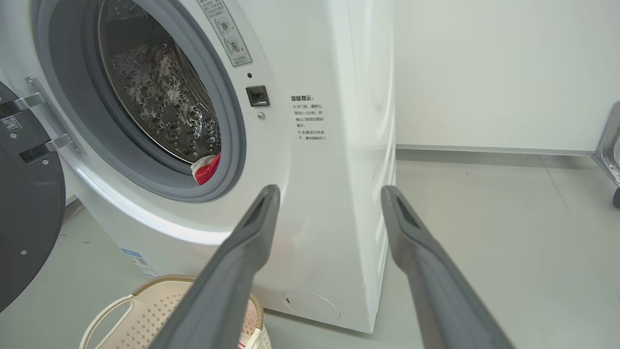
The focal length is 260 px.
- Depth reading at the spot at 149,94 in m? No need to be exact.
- approx. 0.49 meters
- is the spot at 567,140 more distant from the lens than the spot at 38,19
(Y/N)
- Y
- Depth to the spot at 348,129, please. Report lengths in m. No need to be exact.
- approx. 0.26 meters
